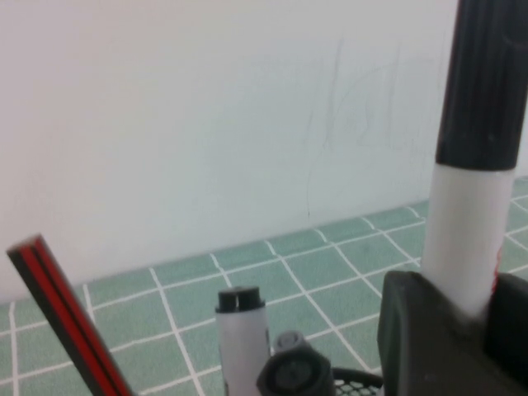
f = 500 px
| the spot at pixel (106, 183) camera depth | 14.4 inches |
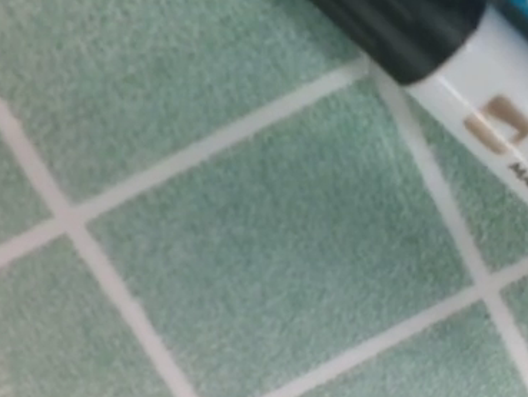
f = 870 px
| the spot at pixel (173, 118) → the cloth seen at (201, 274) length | 0.9 inches |
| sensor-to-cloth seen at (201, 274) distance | 5.0 inches |
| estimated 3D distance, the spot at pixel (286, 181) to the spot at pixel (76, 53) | 1.3 inches |
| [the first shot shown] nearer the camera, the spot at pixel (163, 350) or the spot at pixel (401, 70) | the spot at pixel (163, 350) |
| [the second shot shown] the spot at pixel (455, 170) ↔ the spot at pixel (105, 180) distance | 2.0 inches |
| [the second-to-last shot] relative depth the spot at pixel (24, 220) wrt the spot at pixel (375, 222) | -4.6 inches |
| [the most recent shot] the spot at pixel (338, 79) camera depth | 4.7 inches |
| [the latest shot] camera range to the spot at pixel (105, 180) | 4.8 inches |
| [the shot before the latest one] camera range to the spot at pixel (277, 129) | 15.7 inches |
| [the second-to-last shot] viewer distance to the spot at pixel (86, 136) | 13.6 inches |
